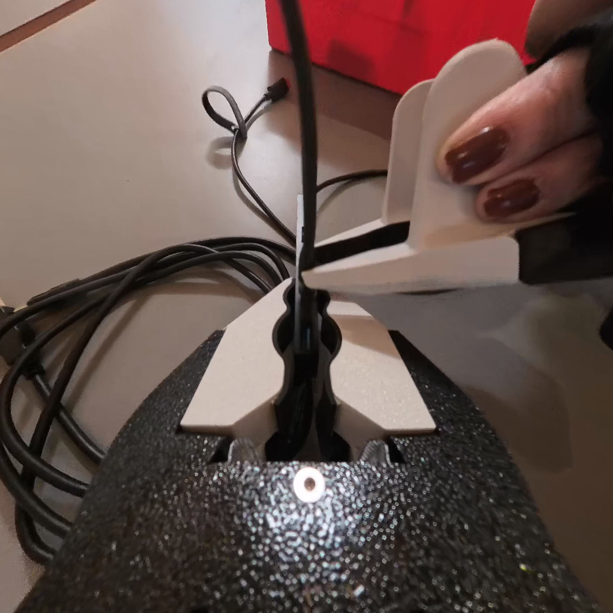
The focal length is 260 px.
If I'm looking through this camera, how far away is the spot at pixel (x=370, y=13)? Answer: Roughly 8.9 inches.
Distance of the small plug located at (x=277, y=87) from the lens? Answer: 9.5 inches, roughly.
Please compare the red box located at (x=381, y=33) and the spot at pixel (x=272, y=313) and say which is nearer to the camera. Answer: the spot at pixel (x=272, y=313)
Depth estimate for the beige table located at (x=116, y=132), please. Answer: That's 8.2 inches.
